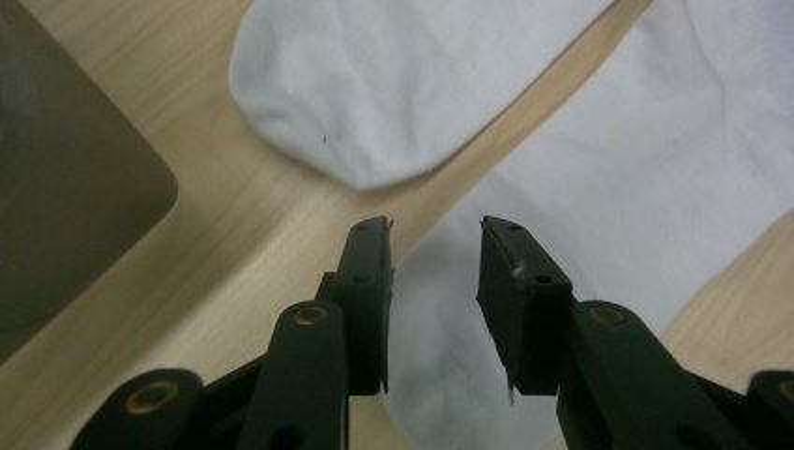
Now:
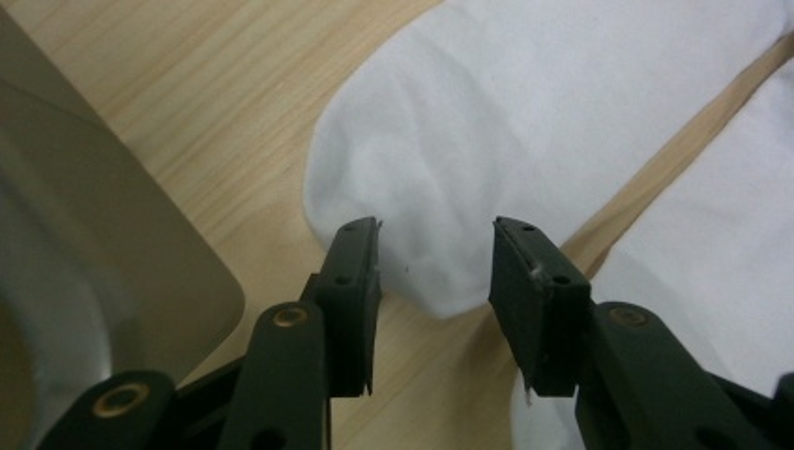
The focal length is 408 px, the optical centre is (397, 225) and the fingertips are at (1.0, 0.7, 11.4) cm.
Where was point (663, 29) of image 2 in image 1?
out of view
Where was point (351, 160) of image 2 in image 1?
[278, 53]
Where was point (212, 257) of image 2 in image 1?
[148, 148]
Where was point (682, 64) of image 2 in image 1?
out of view
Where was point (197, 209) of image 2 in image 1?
[133, 103]
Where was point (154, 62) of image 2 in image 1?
out of view
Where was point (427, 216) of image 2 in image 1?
[350, 104]
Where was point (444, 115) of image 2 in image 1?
[366, 12]
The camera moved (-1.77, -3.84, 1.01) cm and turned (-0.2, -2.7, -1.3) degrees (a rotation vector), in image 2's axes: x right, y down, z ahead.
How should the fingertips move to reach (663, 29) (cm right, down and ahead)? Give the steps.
In image 1: out of view, so can't triangulate
Estimated depth: about 13.6 cm
Right of the camera = (x - centre x) * depth / focal length = (663 - 397) * 13.6 / 408 = 8.9 cm
Down from the camera = (y - centre y) * depth / focal length = (29 - 225) * 13.6 / 408 = -6.5 cm
Offset = (right, down, depth) - fingertips = (8.9, -6.5, 13.6) - (1.0, 0.7, 11.4) = (7.9, -7.2, 2.2) cm
Would closing now pinch that exact spot? no
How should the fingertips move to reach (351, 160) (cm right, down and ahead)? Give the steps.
In image 1: (278, 53)
Lens distortion: small
With the camera's turn undone = (278, 53) rotated by (0.2, 2.7, 1.3) degrees = (302, 51)
Parallax in y = 51 - 160 = -109 px
Pixels from centre = 51 - 225 = -174 px
Depth = (focal length * move down - pixels from centre * move ahead) / parallax = (408 * (-3.84) - (-174) * 1.01) / (-109) = (-1566.72 - (-175.74)) / (-109) = -1390.98 / (-109) = 12.8 cm
Right of the camera = (x - centre x) * depth / focal length = (351 - 397) * 12.8 / 408 = -1.4 cm
Down from the camera = (y - centre y) * depth / focal length = (160 - 225) * 12.8 / 408 = -2.0 cm
Offset = (right, down, depth) - fingertips = (-1.4, -2.0, 12.8) - (1.0, 0.7, 11.4) = (-2.4, -2.7, 1.4) cm
Would closing now pinch that exact spot? no
